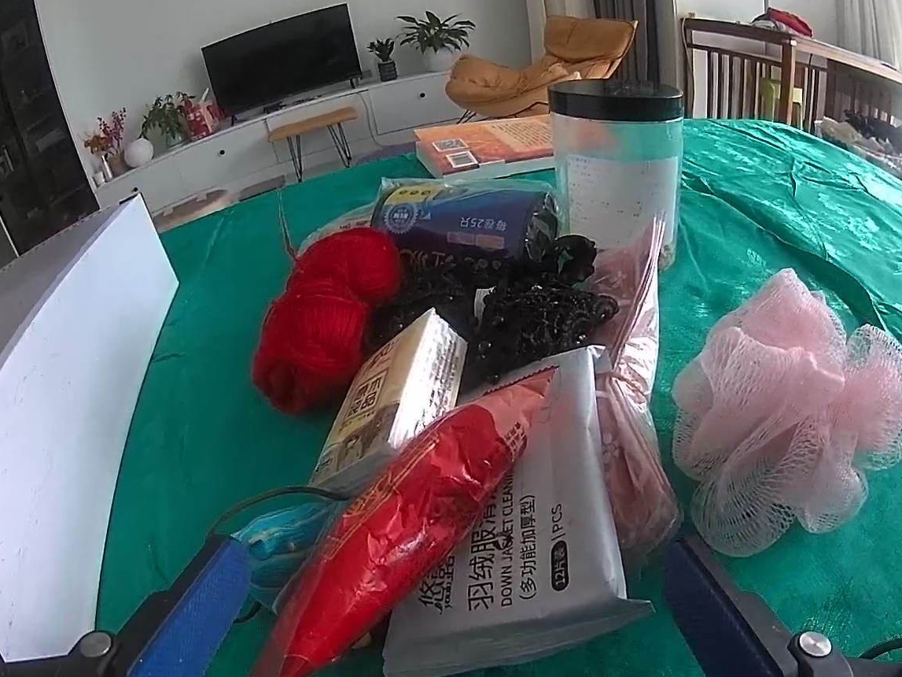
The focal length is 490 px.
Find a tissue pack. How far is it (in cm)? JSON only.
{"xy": [397, 402], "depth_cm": 16.7}
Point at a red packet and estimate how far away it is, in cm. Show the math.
Location: (397, 536)
Edges: (358, 496), (432, 567)
Apparent size = sqrt((432 - 358)^2 + (567 - 496)^2) = 103 px
True size: about 3.0 cm
Depth = focal length * true size / apparent size = 490 * 3.0 / 103 = 14.3 cm
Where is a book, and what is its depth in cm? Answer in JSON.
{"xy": [484, 146], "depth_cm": 47.2}
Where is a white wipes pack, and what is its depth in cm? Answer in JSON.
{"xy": [524, 567], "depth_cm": 13.4}
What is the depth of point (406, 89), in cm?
234.9
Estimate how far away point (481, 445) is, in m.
0.148
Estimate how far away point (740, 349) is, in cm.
12.0
